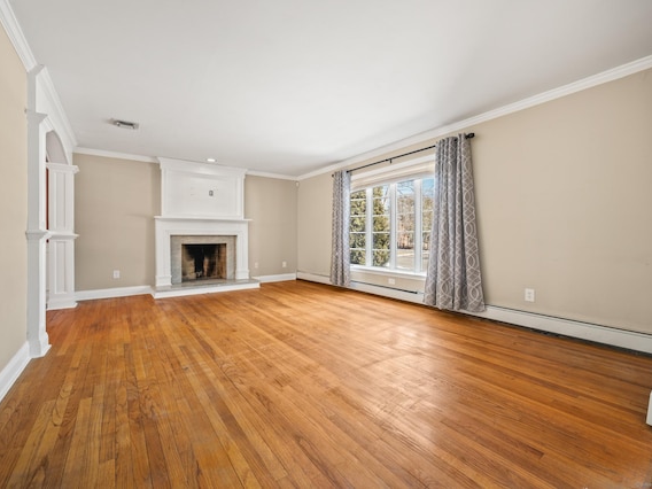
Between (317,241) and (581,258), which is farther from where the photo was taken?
(317,241)

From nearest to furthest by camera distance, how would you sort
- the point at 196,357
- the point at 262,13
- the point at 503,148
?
the point at 262,13
the point at 196,357
the point at 503,148

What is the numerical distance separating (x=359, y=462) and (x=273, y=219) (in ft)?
18.0

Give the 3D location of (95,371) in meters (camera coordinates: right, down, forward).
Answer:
(-1.62, 0.90, 2.09)

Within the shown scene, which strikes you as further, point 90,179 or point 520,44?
point 90,179

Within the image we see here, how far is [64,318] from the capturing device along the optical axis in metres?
3.46

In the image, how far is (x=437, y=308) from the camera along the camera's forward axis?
146 inches

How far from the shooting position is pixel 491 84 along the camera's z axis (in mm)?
2598

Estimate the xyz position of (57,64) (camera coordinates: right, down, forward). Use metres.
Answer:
(-2.11, -1.41, 2.33)

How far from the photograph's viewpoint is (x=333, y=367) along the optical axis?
2.13m

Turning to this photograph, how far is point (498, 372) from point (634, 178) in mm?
1943

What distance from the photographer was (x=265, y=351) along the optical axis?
2.43 metres

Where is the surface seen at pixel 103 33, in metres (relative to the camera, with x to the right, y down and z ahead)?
(-1.49, -1.41, 1.98)

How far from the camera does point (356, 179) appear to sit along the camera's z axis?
202 inches

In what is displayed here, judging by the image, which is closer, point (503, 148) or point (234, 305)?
point (503, 148)

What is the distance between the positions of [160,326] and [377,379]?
241 centimetres

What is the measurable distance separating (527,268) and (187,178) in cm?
529

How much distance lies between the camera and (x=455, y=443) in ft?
4.38

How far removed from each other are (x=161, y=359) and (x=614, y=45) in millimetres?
4066

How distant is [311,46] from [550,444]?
2.68 meters

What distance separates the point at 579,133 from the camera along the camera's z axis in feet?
8.61

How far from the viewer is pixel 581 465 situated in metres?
1.19

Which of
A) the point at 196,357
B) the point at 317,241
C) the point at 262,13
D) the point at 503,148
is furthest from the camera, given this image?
the point at 317,241
